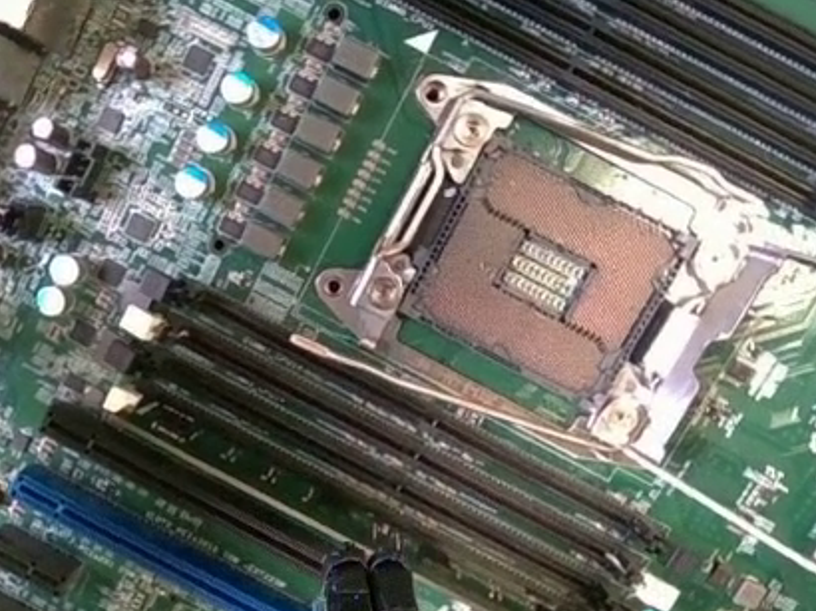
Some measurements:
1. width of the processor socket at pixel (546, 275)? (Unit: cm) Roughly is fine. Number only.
6
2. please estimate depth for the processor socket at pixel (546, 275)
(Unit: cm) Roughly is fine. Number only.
20
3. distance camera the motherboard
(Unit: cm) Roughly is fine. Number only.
20
